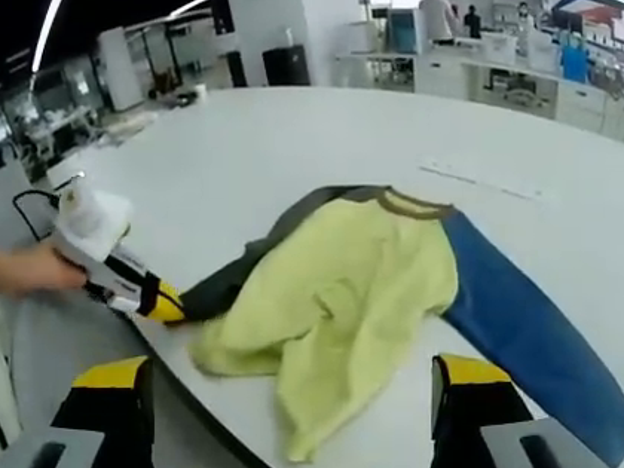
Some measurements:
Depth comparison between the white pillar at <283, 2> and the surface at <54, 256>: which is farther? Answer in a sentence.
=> When the white pillar at <283, 2> and the surface at <54, 256> are compared by camera distance, the farther is the white pillar at <283, 2>.
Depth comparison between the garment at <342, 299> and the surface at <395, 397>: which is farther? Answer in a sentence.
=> When the garment at <342, 299> and the surface at <395, 397> are compared by camera distance, the farther is the garment at <342, 299>.
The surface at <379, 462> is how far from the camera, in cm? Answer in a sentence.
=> Looking through the camera, the surface at <379, 462> is about 22 centimetres away.
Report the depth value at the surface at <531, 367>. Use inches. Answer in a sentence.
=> The estimated depth of the surface at <531, 367> from the camera is 10 inches.
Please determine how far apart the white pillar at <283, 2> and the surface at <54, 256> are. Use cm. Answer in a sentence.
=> A straight line from the white pillar at <283, 2> to the surface at <54, 256> would be 314 centimetres long.
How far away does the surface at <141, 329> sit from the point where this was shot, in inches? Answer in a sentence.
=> From the viewpoint of this photo, the surface at <141, 329> is 15 inches away.
